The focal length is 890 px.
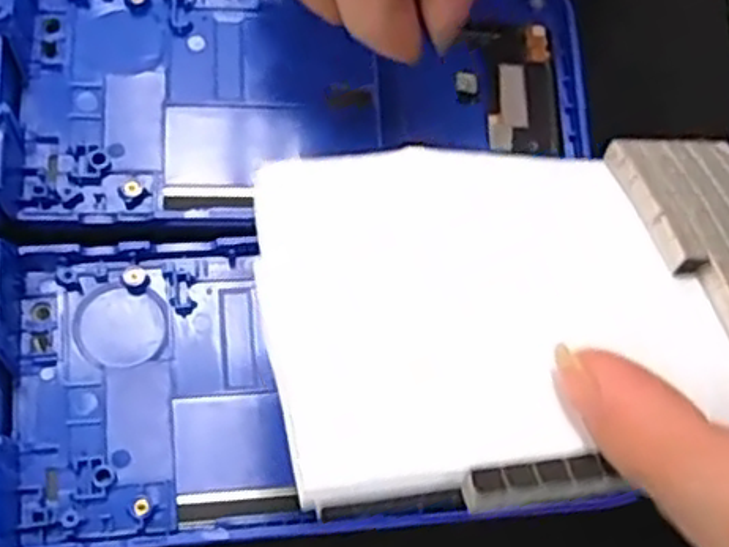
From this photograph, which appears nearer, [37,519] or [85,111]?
[37,519]

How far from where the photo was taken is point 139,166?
252mm

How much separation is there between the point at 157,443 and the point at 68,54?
118 millimetres

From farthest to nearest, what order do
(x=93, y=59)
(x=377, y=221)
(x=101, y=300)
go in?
(x=93, y=59), (x=101, y=300), (x=377, y=221)

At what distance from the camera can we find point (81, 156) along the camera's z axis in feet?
0.822

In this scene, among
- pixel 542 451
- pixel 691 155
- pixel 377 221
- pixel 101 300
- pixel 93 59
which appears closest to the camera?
pixel 542 451

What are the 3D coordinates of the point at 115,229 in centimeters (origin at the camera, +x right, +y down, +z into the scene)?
(-6.7, -1.1, 24.1)

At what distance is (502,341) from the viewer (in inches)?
6.82

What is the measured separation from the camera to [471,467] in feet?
0.498

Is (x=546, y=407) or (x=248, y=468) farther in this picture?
(x=248, y=468)

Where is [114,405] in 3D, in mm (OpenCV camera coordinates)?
(-64, 34, 225)

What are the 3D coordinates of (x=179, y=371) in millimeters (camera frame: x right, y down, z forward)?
(-48, 26, 231)

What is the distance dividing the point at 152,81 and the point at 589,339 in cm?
15.3

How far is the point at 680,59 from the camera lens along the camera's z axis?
11.97 inches

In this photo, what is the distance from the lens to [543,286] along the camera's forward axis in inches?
7.22

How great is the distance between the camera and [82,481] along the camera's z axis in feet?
0.706

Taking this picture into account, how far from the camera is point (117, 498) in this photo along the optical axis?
0.702ft

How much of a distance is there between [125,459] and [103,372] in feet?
0.079

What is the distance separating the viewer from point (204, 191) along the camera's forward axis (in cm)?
25.3

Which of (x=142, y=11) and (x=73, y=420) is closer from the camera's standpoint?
(x=73, y=420)

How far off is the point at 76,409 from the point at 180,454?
0.096ft

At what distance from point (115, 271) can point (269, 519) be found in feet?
0.255

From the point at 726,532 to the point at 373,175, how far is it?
0.097 m
